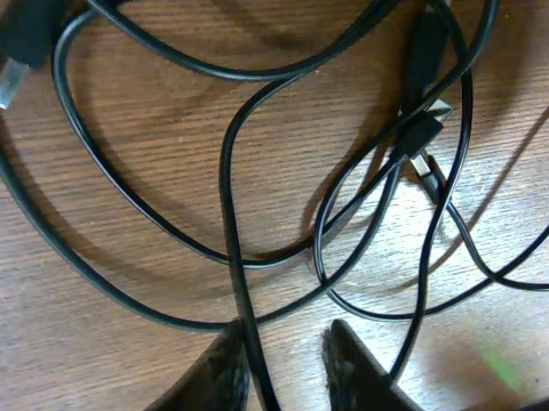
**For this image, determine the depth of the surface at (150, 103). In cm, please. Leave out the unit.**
12.0

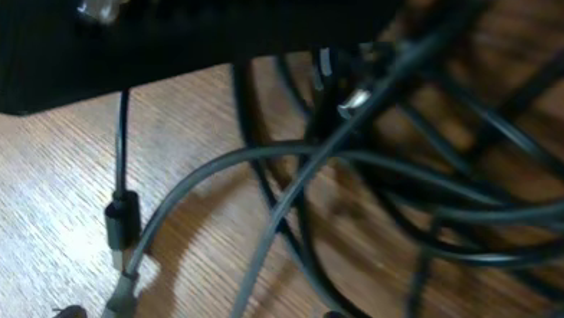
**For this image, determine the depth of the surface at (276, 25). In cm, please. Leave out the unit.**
8.8

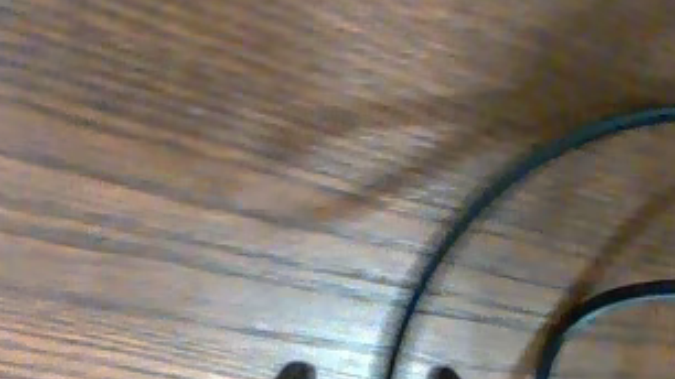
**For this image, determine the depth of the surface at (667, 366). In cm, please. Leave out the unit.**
15.0

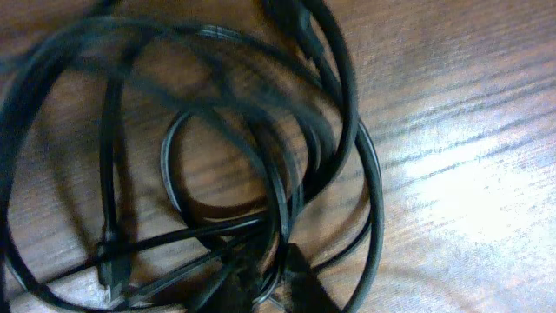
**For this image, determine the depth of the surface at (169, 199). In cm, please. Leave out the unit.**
10.0

